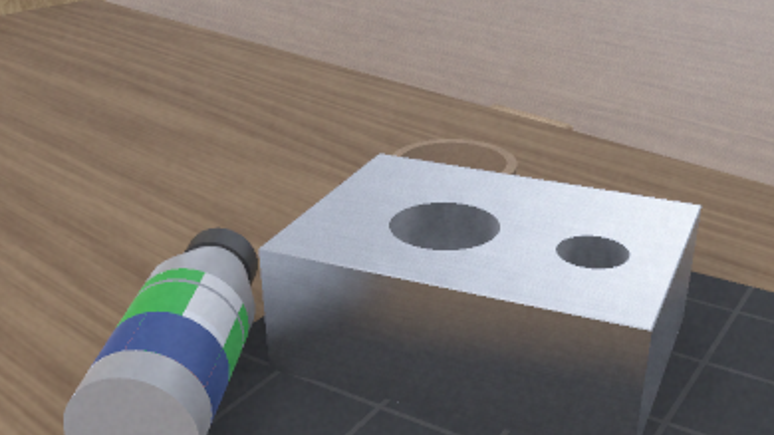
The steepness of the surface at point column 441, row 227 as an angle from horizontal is 90°.
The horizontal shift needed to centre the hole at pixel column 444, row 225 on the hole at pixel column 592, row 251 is 6 cm.
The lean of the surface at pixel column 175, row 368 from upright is 54°.
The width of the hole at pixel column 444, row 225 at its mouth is 4 cm.
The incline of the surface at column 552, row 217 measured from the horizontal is 0°.
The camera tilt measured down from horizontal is 25°.
